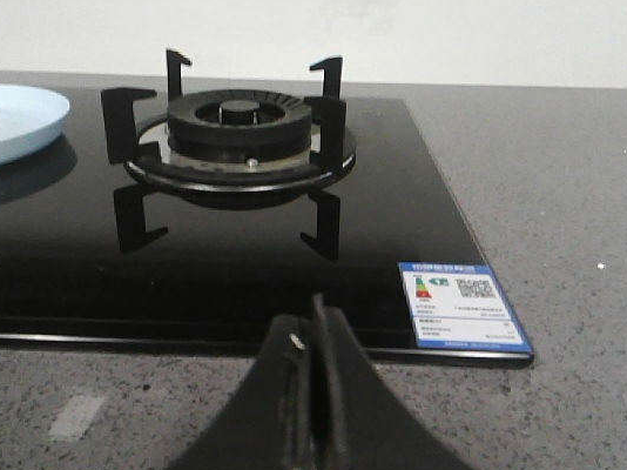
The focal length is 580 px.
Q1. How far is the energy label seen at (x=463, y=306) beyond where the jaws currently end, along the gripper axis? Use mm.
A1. 132 mm

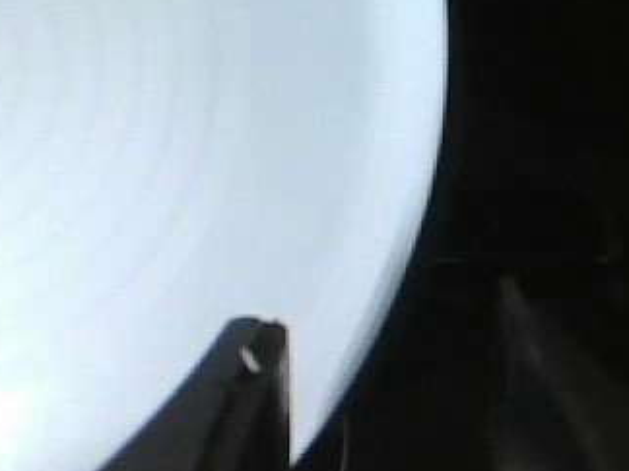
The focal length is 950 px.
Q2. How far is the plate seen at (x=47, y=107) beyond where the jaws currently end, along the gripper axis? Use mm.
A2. 62 mm

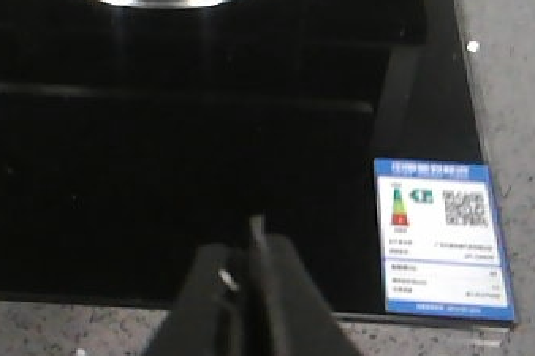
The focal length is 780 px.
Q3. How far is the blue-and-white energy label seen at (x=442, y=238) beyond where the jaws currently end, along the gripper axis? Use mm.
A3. 162 mm

